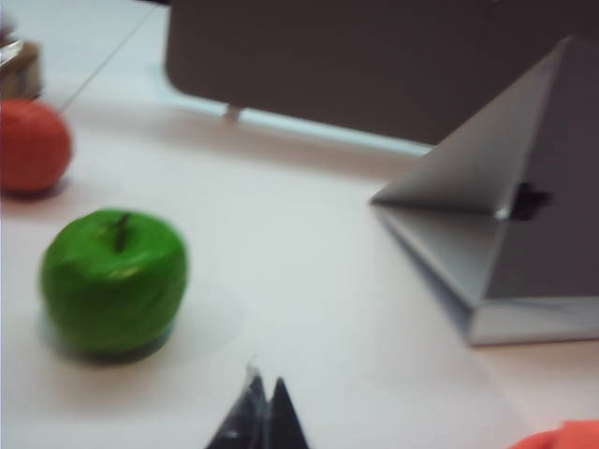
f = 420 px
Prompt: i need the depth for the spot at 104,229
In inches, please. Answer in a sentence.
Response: Relative to the camera, the spot at 104,229 sits at a depth of 9.6 inches.

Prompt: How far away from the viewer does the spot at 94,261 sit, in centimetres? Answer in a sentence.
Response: The depth of the spot at 94,261 is 22.5 centimetres.

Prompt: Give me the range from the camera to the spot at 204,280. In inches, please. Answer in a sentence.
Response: Measured from the camera, the spot at 204,280 is 13.1 inches away.

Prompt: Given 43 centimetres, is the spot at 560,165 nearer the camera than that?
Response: Yep

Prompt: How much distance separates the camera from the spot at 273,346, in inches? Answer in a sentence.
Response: Relative to the camera, the spot at 273,346 sits at a depth of 11.7 inches.

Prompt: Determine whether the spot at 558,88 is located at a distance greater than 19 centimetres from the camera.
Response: Yep

